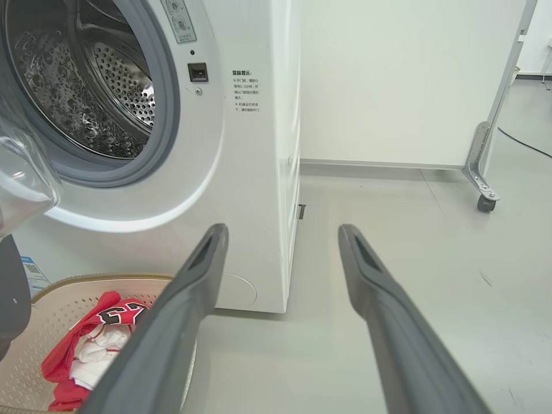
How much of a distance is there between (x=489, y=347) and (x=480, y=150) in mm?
666

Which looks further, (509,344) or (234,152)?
(509,344)

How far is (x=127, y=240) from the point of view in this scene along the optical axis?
467 millimetres

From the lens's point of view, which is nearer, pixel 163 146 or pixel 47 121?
pixel 163 146

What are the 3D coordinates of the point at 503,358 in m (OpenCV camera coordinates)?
(0.398, 0.263, 0.461)

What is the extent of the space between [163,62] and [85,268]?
41.3 cm

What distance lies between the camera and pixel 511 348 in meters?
0.476

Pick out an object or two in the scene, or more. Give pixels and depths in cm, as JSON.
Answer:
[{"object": "clothes", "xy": [82, 351], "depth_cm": 39.1}, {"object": "wheeled frame leg", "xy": [475, 153], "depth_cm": 92.1}, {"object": "basket", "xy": [94, 280], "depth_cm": 47.2}, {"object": "washing machine", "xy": [248, 172], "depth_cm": 38.2}]

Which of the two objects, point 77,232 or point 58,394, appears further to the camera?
point 77,232

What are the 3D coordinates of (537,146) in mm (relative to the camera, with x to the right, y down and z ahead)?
(1120, -259, 1203)

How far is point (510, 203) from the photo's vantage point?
0.871 m

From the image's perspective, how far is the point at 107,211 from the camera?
1.501 ft

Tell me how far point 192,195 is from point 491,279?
2.185ft

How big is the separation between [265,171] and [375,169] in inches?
33.48

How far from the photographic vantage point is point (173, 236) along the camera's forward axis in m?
0.453

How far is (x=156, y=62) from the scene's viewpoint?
1.105 feet

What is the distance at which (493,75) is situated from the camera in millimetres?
806

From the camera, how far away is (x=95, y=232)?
466mm
